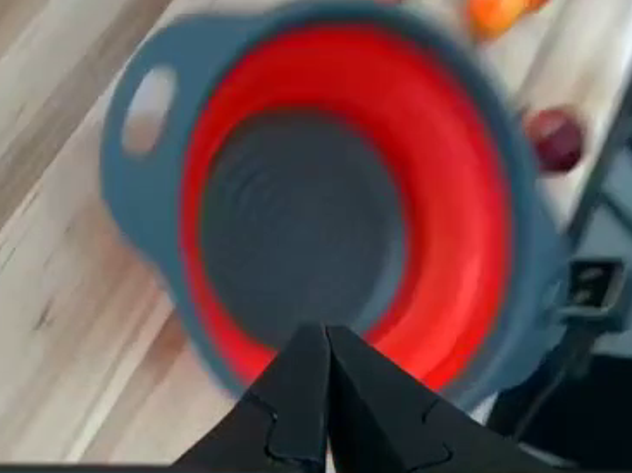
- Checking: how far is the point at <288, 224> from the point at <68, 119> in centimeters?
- 12.6cm.
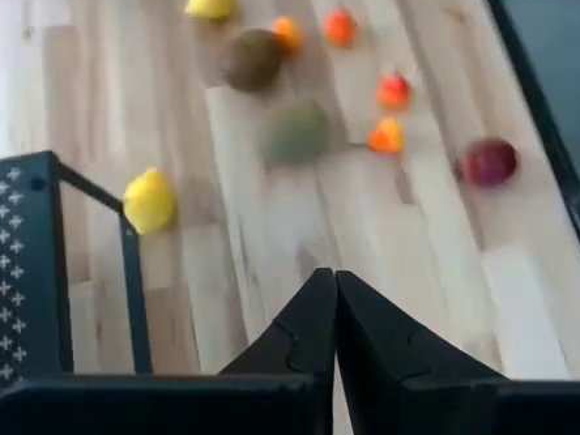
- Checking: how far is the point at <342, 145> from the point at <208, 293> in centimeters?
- 19.3cm.
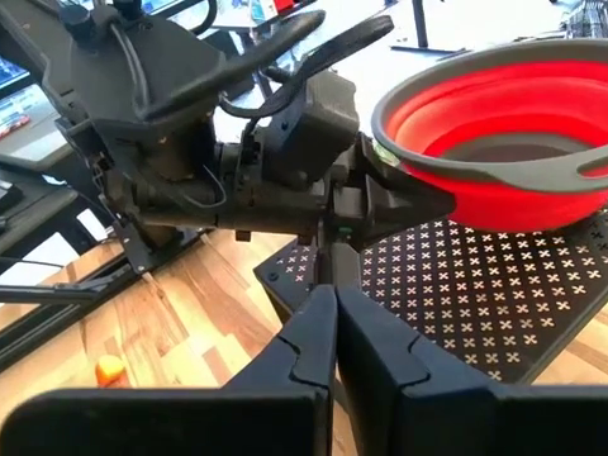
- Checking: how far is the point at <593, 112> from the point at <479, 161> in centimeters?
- 9.0cm.
